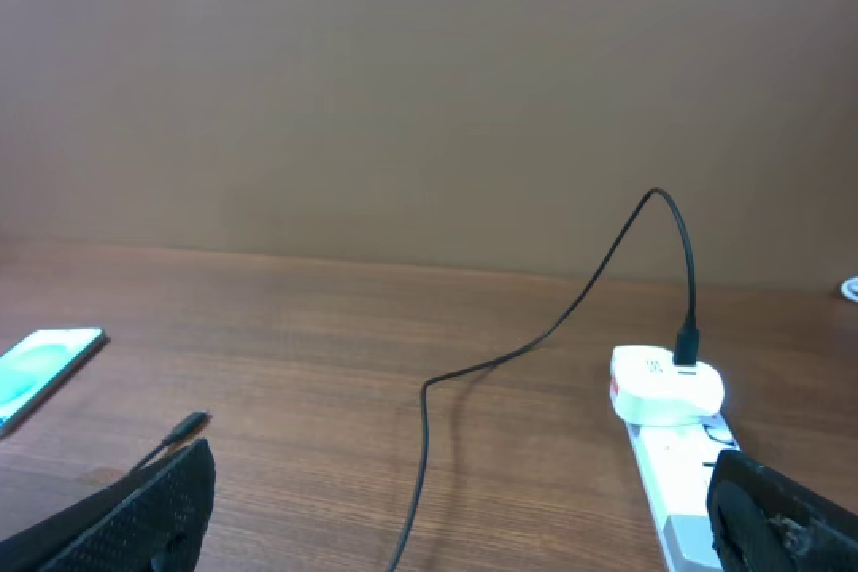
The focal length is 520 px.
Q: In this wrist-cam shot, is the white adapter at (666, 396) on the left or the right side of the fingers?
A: right
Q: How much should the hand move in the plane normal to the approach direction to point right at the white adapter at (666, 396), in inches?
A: right by 5.1, then down by 5.2
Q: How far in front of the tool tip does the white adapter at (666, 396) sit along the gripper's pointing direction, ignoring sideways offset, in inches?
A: 7.8
